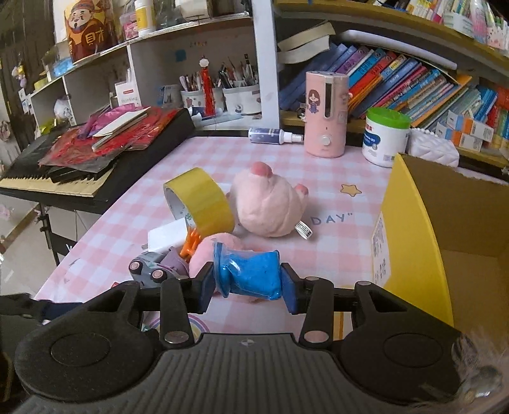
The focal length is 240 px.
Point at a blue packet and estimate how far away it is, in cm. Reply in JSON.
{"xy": [251, 274], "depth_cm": 12.5}
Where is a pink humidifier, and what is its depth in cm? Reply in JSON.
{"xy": [324, 115], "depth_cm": 38.0}
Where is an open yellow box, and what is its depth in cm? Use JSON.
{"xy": [410, 229], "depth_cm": 14.1}
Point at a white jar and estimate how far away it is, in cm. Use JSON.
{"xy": [385, 137], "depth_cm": 36.0}
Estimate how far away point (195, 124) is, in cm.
62.8
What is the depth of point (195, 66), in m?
0.725
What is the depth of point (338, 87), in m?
0.348
